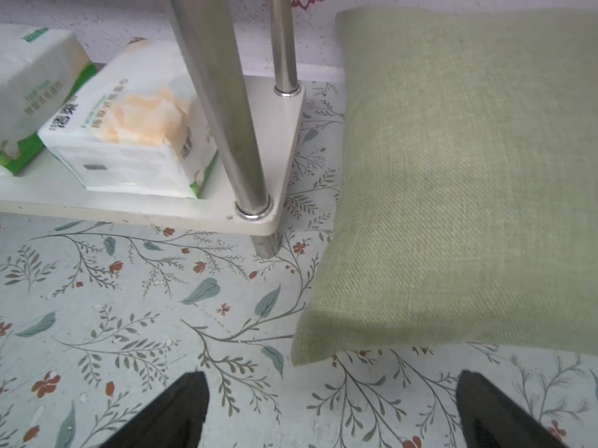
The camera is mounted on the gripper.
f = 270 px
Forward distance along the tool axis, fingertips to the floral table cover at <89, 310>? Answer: approx. 4.8 in
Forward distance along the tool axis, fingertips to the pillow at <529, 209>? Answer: approx. 3.1 in
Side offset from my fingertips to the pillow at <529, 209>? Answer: 4.3 in right
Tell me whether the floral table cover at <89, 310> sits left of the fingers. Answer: yep
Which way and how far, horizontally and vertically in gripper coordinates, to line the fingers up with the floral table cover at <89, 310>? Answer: 8.4 in left; 2.9 in down
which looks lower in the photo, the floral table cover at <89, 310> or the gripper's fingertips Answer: the gripper's fingertips
